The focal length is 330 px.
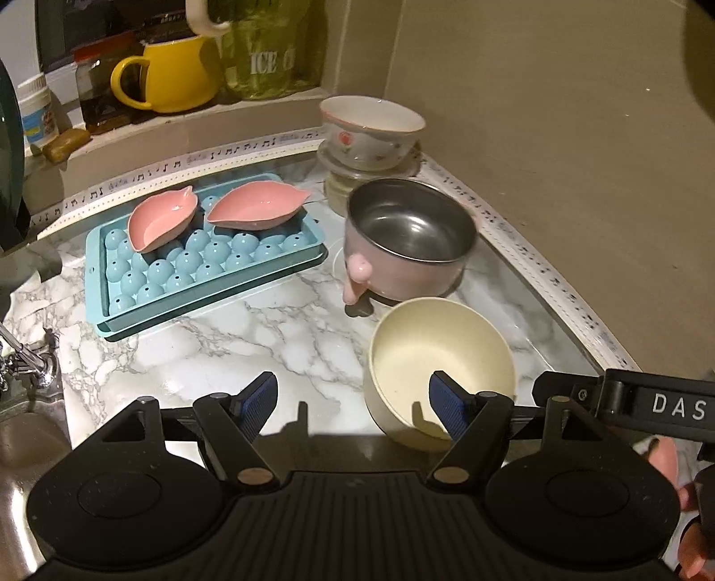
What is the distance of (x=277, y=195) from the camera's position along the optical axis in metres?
0.32

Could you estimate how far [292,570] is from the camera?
36 millimetres

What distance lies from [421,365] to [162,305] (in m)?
0.23

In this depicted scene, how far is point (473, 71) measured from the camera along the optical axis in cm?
26.6

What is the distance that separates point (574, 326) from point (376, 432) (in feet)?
0.67

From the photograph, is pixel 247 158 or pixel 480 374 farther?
pixel 247 158

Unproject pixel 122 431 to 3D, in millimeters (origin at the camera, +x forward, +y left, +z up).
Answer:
(71, 64, -37)

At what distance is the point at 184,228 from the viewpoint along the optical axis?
0.29 metres

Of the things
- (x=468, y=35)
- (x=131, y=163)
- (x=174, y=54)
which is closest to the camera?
(x=174, y=54)

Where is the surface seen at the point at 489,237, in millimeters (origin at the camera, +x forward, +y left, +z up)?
(324, -141, 63)

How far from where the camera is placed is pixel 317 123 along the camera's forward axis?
376mm

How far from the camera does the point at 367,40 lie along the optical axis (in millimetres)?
313

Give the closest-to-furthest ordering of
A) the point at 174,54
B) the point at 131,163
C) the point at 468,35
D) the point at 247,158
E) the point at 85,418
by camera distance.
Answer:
1. the point at 85,418
2. the point at 174,54
3. the point at 468,35
4. the point at 131,163
5. the point at 247,158

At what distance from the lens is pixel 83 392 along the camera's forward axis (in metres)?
0.21

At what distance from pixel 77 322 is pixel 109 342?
0.178ft

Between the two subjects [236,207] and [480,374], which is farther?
[236,207]

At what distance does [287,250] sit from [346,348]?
0.359 ft

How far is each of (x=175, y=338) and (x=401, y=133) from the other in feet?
0.92

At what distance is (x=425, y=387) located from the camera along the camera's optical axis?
0.881 ft

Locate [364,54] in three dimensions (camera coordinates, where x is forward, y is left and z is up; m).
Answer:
(0.328, -0.013, 0.293)

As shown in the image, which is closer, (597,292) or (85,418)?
(85,418)

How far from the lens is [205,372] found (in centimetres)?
24.7

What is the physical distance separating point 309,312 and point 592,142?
0.955ft
